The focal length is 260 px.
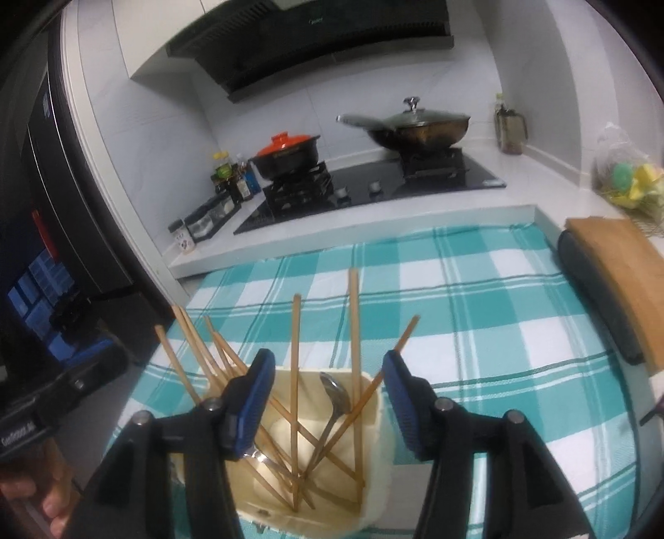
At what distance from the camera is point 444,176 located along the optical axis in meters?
0.58

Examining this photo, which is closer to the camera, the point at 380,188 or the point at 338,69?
the point at 380,188

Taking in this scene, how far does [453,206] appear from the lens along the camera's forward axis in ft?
1.51

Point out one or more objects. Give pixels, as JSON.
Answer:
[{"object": "holder", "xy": [376, 419]}]

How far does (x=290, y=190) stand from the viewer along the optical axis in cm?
75.6

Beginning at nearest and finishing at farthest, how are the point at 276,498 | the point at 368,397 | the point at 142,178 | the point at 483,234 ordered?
the point at 368,397 → the point at 276,498 → the point at 483,234 → the point at 142,178

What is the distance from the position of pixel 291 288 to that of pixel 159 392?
34.3 cm

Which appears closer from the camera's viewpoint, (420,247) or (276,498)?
(276,498)

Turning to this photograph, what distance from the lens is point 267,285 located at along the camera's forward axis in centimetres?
54.4

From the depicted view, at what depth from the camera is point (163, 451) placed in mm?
62

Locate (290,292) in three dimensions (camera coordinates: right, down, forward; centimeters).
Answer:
(-7.3, 1.1, 49.8)

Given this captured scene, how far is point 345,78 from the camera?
728 millimetres

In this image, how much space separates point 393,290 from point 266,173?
0.57 m

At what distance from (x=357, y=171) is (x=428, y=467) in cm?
85.4

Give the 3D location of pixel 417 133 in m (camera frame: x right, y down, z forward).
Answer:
(0.219, -0.375, 0.512)

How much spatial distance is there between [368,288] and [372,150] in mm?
732

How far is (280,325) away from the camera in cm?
43.3

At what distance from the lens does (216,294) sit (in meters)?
0.59
